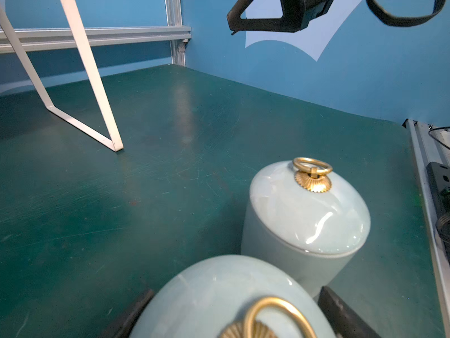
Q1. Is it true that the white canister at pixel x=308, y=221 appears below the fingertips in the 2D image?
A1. No.

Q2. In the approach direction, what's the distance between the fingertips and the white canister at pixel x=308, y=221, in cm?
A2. Roughly 2.0 centimeters.

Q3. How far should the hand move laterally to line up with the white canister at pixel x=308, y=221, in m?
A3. 0.038 meters right.

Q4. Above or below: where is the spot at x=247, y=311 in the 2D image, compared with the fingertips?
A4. Below.

